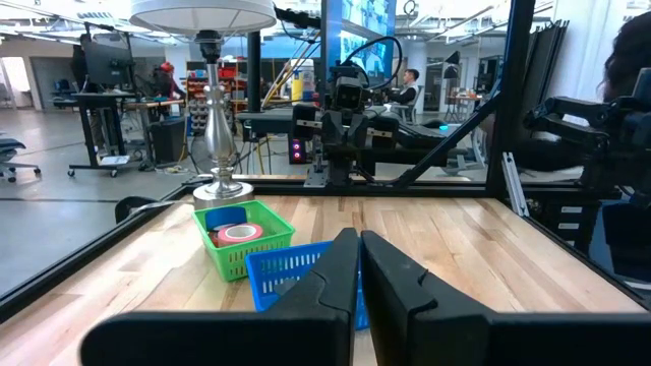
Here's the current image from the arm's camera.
What's the range from the camera to the spot at pixel column 465, row 277?
A: 40.6 cm
B: 19.0 cm
C: 8.9 cm
A
Tell me: the spot at pixel column 432, row 175 or the spot at pixel column 242, row 265, which is nearer the camera?
A: the spot at pixel column 242, row 265
B: the spot at pixel column 432, row 175
A
If I drew a straight line from the spot at pixel column 317, row 125 to the spot at pixel column 242, row 265, how long would it be?
A: 31.2 cm
B: 50.8 cm
A
Depth to the spot at pixel column 317, row 125, please.
A: 43.6 cm
B: 62.5 cm
B
Range to the spot at pixel column 145, row 261?
A: 21.1 cm
B: 45.4 cm
B
